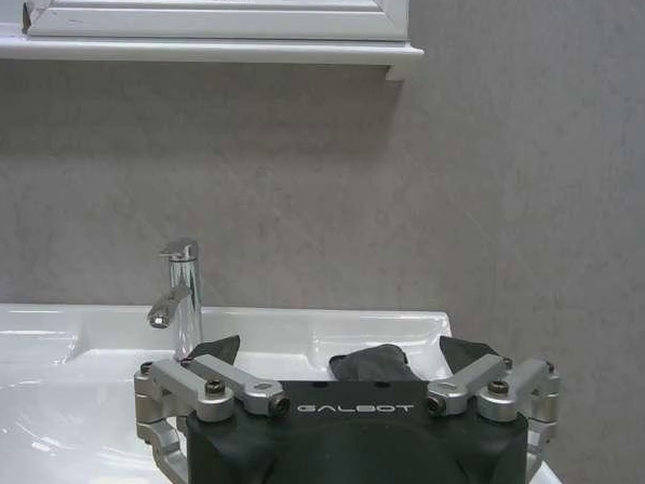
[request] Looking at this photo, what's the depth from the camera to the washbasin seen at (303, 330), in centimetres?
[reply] approximately 63.2 centimetres
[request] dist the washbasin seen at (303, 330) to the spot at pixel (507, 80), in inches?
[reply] approximately 18.2 inches
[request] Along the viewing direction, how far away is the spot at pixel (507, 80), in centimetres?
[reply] approximately 59.3 centimetres
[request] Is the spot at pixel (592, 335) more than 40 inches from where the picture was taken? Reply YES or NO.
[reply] NO
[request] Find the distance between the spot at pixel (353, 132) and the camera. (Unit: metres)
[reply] approximately 0.611 metres
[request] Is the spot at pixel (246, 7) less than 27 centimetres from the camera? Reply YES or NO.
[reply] NO
